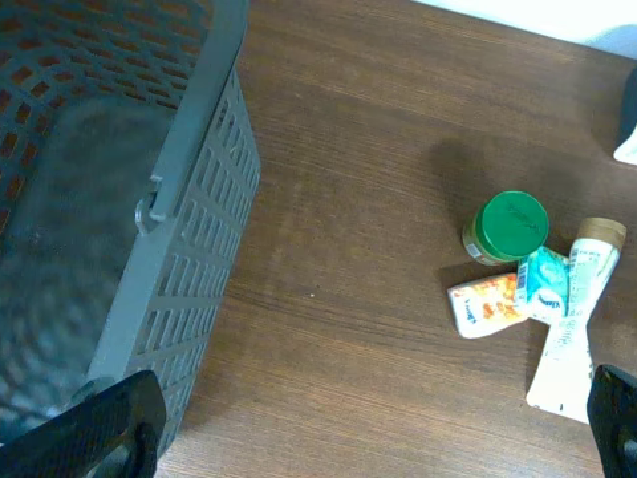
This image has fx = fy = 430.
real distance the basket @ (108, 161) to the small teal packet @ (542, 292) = 48.7 centimeters.
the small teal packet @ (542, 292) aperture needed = 5.2 centimeters.
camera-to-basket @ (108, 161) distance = 46.6 centimeters.
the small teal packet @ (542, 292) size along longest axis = 7.8 centimeters.
